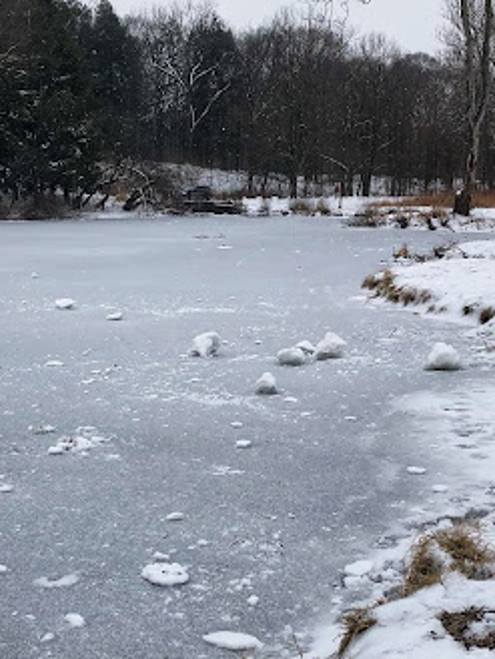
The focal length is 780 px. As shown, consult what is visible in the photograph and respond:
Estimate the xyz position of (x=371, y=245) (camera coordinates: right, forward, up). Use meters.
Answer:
(2.45, 16.06, 1.62)

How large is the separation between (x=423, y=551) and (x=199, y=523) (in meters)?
0.96

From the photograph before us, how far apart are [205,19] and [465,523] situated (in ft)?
174

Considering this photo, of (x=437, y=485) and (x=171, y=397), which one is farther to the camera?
(x=171, y=397)

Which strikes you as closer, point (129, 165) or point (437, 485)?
point (437, 485)

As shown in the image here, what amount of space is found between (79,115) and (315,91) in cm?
1563

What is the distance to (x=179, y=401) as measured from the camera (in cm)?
500

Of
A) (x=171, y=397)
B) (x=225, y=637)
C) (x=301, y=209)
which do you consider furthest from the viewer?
(x=301, y=209)

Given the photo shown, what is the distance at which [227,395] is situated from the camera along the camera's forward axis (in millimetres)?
5149

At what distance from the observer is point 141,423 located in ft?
14.9

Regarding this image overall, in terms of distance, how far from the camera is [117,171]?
32751mm

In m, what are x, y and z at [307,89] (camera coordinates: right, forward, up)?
(3.00, 42.24, 12.13)

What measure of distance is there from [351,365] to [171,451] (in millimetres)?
2245

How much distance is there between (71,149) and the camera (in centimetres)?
3038

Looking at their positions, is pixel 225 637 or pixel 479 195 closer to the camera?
pixel 225 637

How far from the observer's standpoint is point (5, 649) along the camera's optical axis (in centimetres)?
223

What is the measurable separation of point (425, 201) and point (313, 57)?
2219 centimetres

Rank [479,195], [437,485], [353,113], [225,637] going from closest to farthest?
1. [225,637]
2. [437,485]
3. [479,195]
4. [353,113]

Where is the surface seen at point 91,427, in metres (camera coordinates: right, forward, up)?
(-0.91, 4.46, -0.58)

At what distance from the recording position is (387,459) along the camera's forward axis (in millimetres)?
3936

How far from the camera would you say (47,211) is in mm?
29400

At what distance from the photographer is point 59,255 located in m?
15.6

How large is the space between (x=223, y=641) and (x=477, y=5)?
39.1 metres
